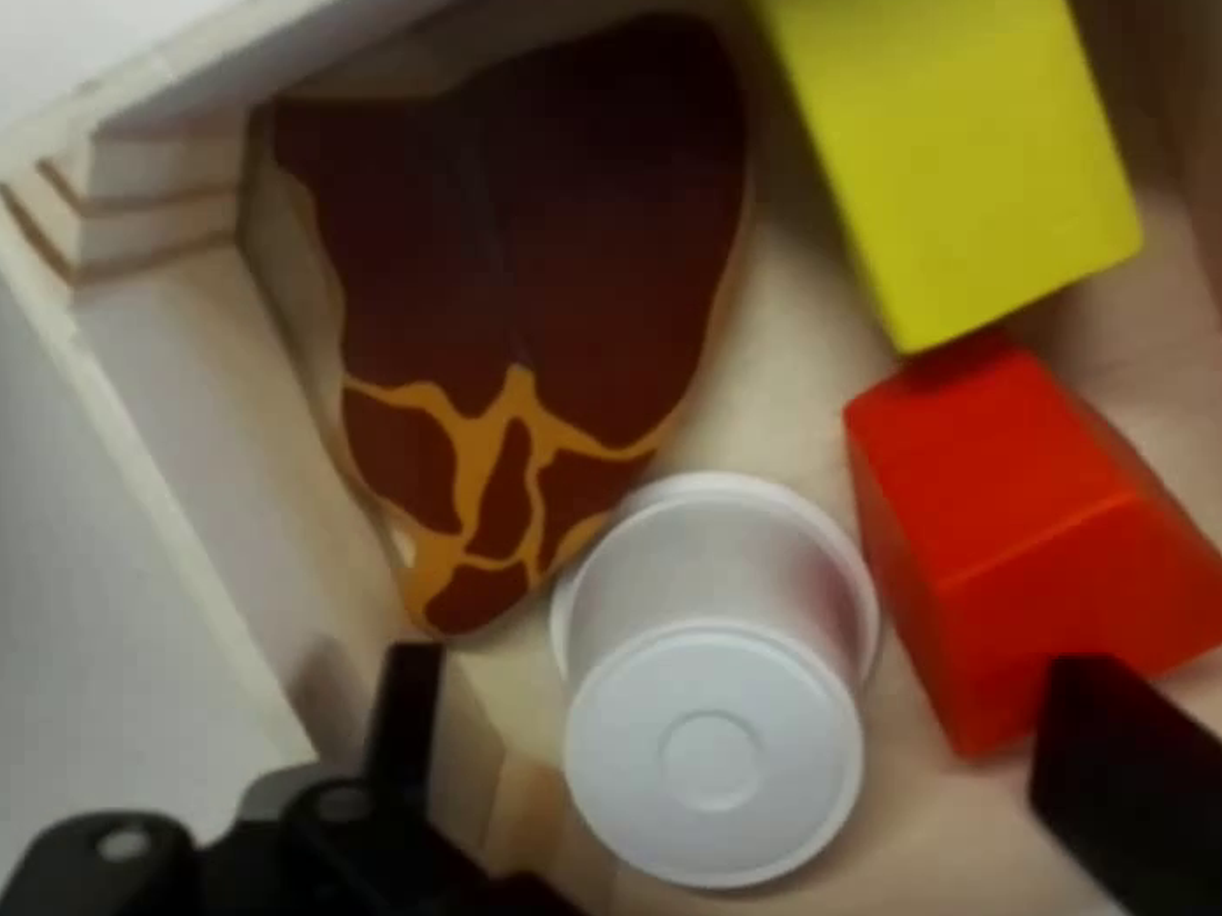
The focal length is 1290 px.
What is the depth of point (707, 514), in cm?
18.0
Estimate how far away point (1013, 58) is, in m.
0.143
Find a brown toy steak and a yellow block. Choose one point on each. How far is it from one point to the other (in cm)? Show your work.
Brown toy steak: at (523, 257), depth ≈ 17.1 cm
Yellow block: at (948, 132), depth ≈ 14.7 cm
Difference across the image ≈ 4.9 cm
Depth difference = 17.1 − 14.7 = 2.4 cm
Straight-line distance = √(difference across the image² + depth difference²) = √(4.9² + 2.4²) = 5.5 cm
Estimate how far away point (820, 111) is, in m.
0.147
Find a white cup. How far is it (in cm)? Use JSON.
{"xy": [712, 755], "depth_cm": 15.8}
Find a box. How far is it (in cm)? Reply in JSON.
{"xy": [241, 486], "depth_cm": 16.7}
